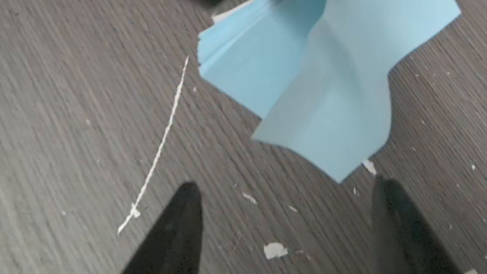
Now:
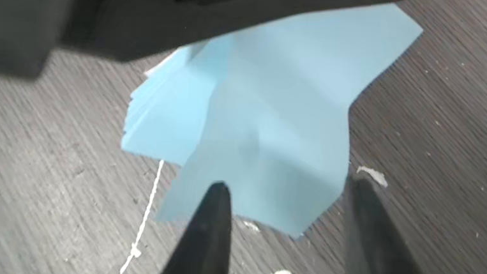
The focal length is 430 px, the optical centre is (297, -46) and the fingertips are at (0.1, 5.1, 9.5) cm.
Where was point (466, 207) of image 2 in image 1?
[442, 200]
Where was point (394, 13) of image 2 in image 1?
out of view
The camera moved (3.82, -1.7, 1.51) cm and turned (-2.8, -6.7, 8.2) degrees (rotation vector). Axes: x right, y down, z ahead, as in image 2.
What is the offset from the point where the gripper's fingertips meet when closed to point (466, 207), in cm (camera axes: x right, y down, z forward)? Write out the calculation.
Match in image 1: (442, 200)
Lens distortion: small
With the camera's turn undone = (442, 200) rotated by (2.8, 6.7, -8.2) degrees = (530, 158)
Shift in x = 530 - 466 = 64 px
Pixels from centre = 530 - 297 = 233 px
Depth = (focal length * move right - pixels from centre * move ahead) / shift = (430 * 3.82 - 233 * 1.51) / 64 = (1642.6 - 351.83) / 64 = 1290.77 / 64 = 20.2 cm
Right of the camera ≈ 8.0 cm
Down from the camera ≈ 11.1 cm
From the fingertips = (right, down, depth) - fingertips = (8.0, 11.1, 20.2) - (0.1, 5.1, 9.5) = (7.9, 6.0, 10.7) cm
Between the fingers? no
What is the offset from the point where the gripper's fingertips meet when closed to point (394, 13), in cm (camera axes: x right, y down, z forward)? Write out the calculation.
Match in image 1: out of view, so can't triangulate
Depth ≈ 12.1 cm
Right of the camera = (x - centre x) * depth / focal length = (394 - 297) * 12.1 / 430 = 2.7 cm
Down from the camera = (y - centre y) * depth / focal length = (13 - (-46)) * 12.1 / 430 = 1.7 cm
From the fingertips = (right, down, depth) - fingertips = (2.7, 1.7, 12.1) - (0.1, 5.1, 9.5) = (2.6, -3.4, 2.6) cm
Between the fingers? no
